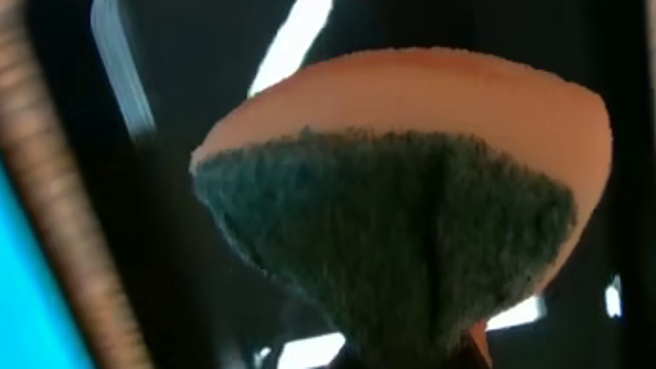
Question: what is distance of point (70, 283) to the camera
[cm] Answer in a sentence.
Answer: It's roughly 27.0 cm from the lens.

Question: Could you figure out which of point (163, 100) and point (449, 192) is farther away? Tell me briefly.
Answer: Point (163, 100).

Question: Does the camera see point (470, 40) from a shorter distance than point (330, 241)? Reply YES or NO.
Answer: NO

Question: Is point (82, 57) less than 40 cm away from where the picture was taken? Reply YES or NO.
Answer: YES

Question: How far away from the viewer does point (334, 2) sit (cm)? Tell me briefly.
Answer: Looks like 21.0 cm.

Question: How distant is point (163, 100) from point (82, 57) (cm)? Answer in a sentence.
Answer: The distance is about 3.2 cm.

